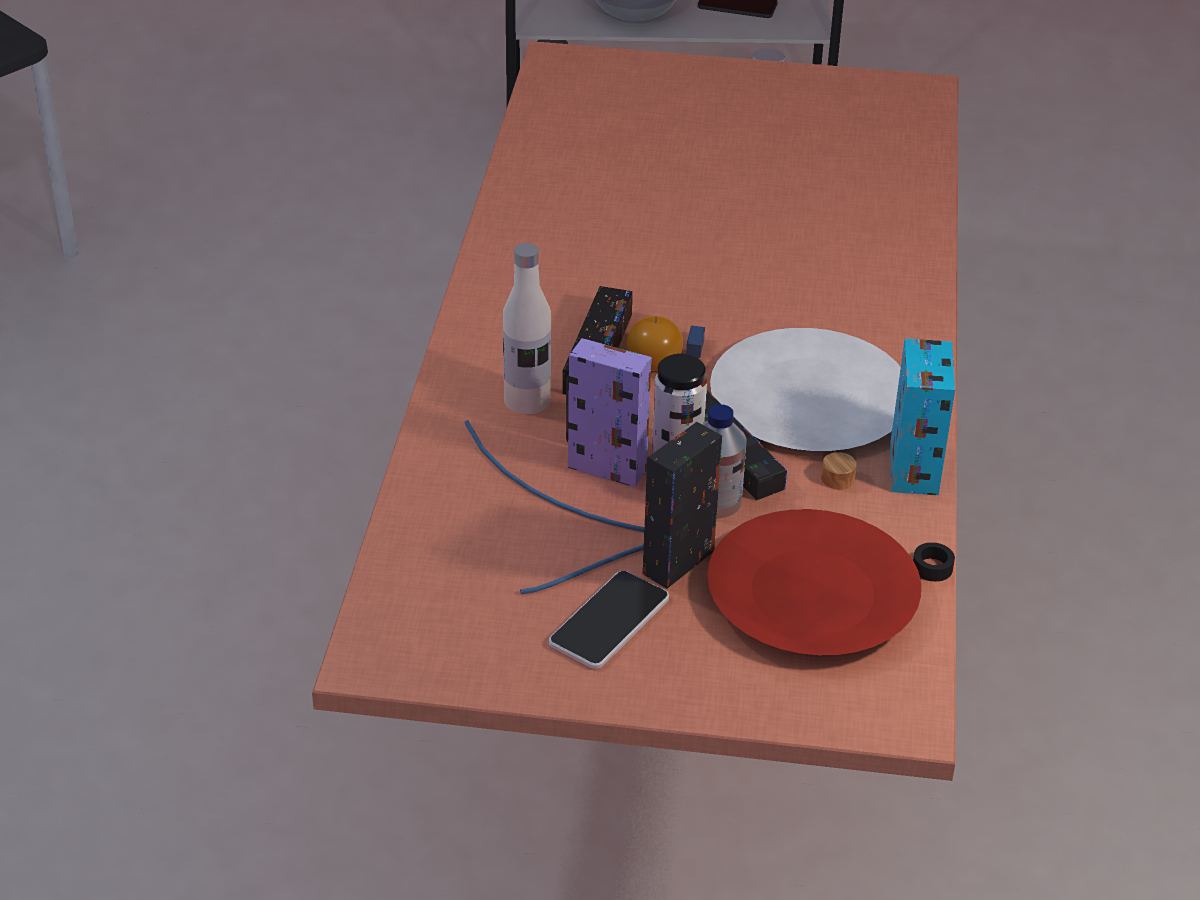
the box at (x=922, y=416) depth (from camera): 8 ft.
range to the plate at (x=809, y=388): 9 ft.
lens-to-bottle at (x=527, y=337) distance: 8 ft.
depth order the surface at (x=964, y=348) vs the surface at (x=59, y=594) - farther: The surface at (x=964, y=348).
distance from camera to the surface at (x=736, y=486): 8 ft.
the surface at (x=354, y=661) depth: 8 ft.
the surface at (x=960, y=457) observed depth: 12 ft.
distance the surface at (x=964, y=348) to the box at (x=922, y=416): 5 ft.
